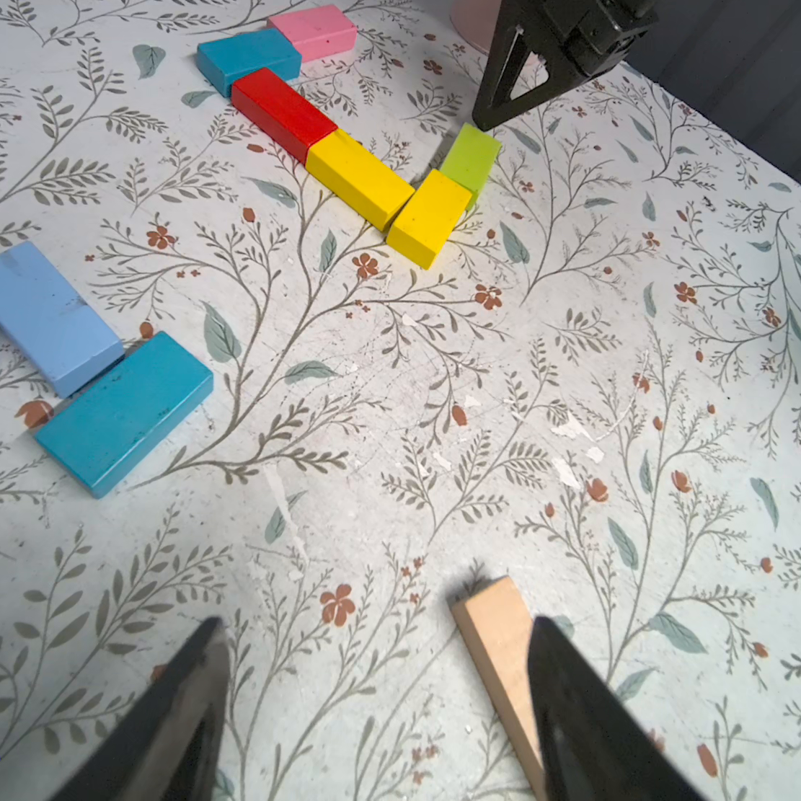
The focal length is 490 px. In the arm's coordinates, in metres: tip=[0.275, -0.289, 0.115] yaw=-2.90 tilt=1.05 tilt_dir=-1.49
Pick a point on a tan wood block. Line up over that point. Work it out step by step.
Tan wood block: pixel (497, 641)
Where the gripper would land: (304, 663)
Gap right in the image: about 0.073 m
Gap up in the image: about 0.007 m
Image right, in the arm's axes = (cos(yaw), sin(yaw)) = (cos(-2.90), sin(-2.90)) = (-0.971, -0.239)
Image up, in the arm's axes = (-sin(yaw), cos(yaw)) = (0.239, -0.971)
Move = gap right * image right + gap up * image up = 0.073 * (-0.971, -0.239) + 0.007 * (0.239, -0.971) = (-0.069, -0.024) m
Goal = tip + move = (0.275, -0.289) + (-0.069, -0.024) = (0.206, -0.313) m
Length of the move = sqrt((-0.069)^2 + (-0.024)^2) = 0.073 m
Lined up to begin with (within 0.02 m)? 0.073 >= 0.02, so no
